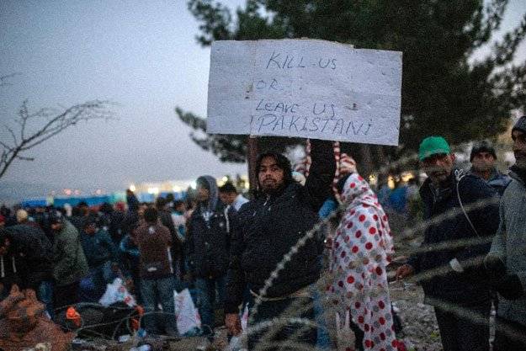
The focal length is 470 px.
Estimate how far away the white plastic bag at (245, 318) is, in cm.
438.7
